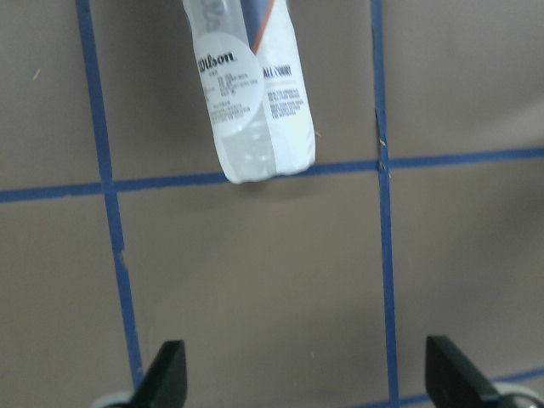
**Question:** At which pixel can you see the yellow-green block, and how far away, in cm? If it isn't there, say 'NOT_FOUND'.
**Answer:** NOT_FOUND

**Question:** brown gridded table visible? (yes/no)
**Answer:** Yes

